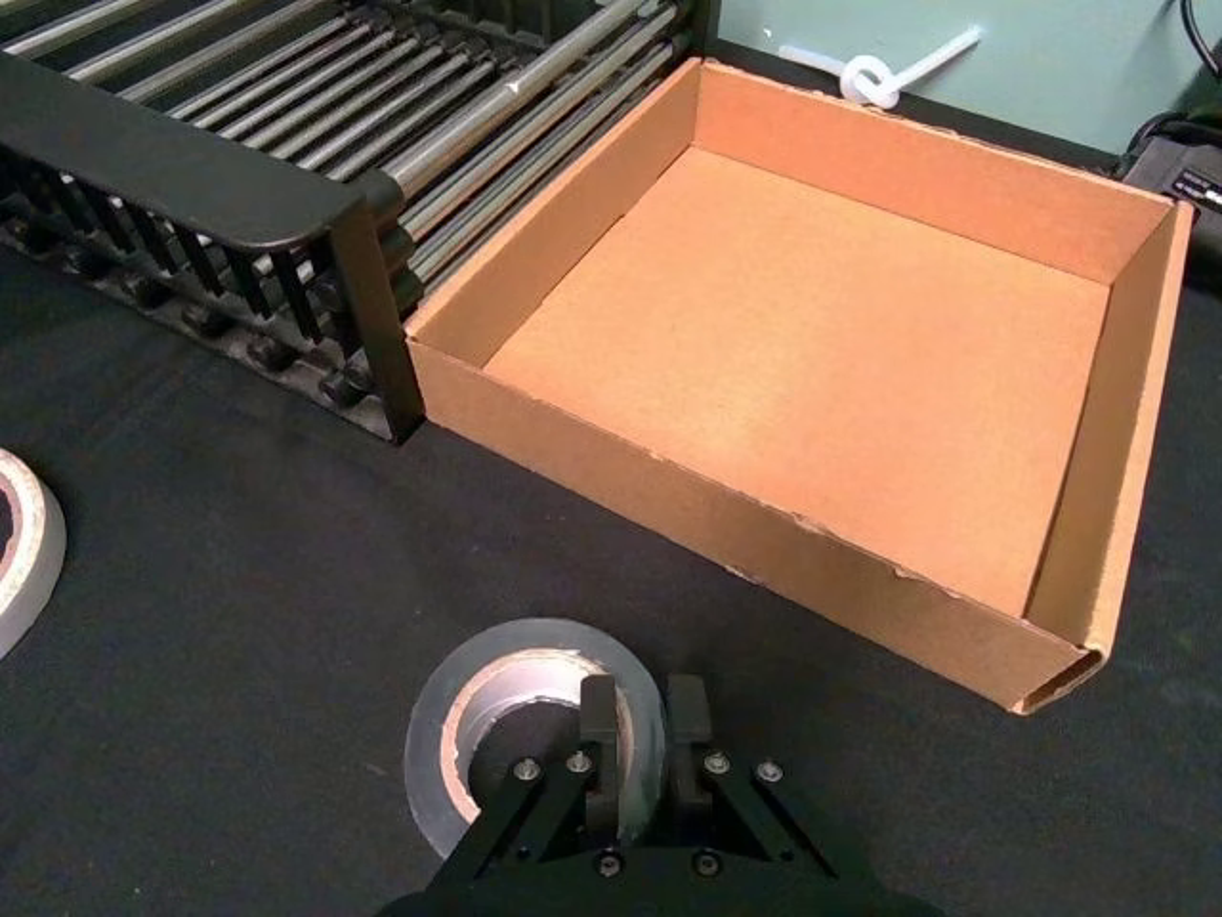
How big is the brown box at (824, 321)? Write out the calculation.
Actual span ~ 20.3 cm
Endpoints: (551, 185), (1142, 481)
Span in pixels = sqrt((1142 - 551)**2 + (481 - 185)**2) = 661 px
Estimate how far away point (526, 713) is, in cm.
19.2
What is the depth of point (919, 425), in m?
0.254
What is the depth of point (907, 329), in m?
0.281
